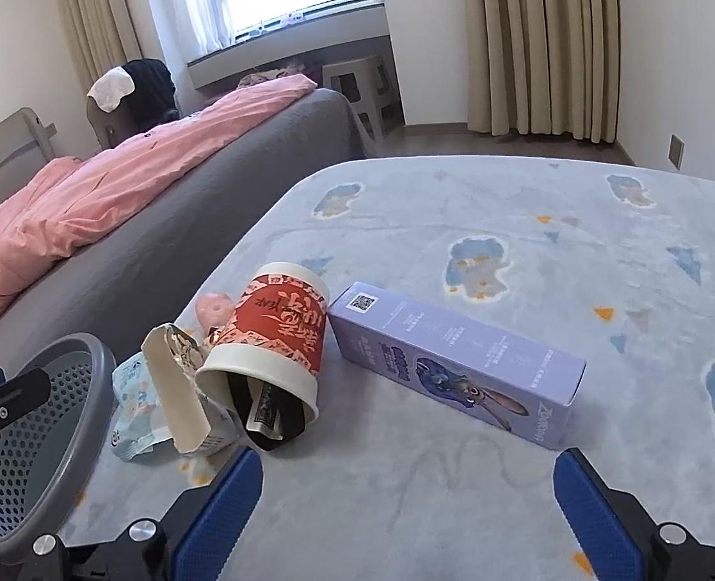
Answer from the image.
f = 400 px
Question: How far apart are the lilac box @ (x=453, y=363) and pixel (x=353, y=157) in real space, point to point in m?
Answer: 1.05 m

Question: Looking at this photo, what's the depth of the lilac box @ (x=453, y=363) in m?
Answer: 0.19 m

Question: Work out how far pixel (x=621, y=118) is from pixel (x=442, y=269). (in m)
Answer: 1.68 m

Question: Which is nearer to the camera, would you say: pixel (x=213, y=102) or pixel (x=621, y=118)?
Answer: pixel (x=621, y=118)

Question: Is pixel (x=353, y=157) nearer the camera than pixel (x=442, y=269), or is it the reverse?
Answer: pixel (x=442, y=269)

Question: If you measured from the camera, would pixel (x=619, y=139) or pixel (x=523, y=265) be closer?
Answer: pixel (x=523, y=265)

